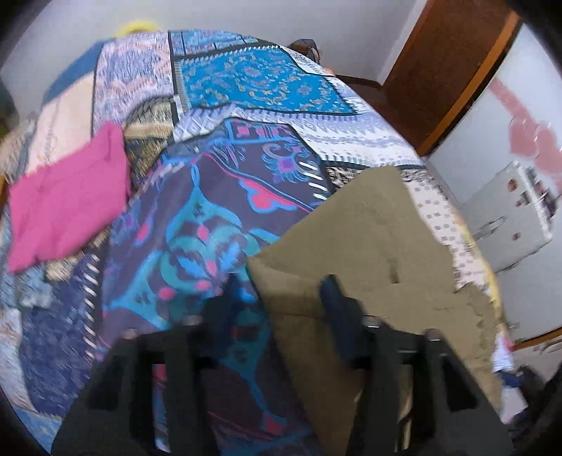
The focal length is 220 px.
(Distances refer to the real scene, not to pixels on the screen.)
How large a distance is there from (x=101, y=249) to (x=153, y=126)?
6.04 inches

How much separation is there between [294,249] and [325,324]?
48 millimetres

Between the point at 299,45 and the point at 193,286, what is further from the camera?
the point at 299,45

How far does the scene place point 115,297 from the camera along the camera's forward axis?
0.305 ft

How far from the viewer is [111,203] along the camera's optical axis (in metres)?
0.169

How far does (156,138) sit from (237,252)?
17.1cm

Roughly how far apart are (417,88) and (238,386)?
2238 millimetres

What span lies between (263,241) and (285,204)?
0.105 feet

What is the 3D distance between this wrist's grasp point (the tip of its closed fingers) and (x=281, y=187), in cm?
6.6

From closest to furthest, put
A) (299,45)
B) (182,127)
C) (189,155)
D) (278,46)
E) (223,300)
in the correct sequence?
(223,300), (189,155), (182,127), (278,46), (299,45)

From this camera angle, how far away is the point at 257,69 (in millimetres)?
295

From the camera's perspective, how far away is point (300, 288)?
107 mm

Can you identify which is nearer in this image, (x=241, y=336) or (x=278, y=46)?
(x=241, y=336)

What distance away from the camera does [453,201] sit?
3.344 feet

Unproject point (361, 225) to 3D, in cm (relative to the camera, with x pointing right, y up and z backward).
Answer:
(5.3, 0.0, -13.7)

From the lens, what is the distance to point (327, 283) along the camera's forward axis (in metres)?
0.100

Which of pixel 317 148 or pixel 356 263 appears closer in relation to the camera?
pixel 356 263

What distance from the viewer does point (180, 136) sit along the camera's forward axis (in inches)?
6.64

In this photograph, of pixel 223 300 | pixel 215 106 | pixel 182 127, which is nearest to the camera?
pixel 223 300

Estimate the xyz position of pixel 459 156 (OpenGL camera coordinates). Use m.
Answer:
(1.029, 0.404, -0.880)

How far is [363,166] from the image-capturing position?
213mm

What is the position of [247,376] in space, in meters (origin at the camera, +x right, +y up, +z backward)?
(-0.019, -0.084, -0.098)

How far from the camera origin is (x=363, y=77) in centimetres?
164.0

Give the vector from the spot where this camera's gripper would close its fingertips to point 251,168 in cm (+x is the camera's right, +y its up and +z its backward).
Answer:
(-2.2, 7.8, -2.4)

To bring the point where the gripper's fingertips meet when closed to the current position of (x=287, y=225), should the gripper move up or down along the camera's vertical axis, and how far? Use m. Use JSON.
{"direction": "up", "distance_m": 0.035}

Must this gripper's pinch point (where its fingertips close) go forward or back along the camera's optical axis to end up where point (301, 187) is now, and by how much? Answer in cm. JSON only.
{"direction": "forward", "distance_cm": 2.8}

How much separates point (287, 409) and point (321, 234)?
11.0 cm
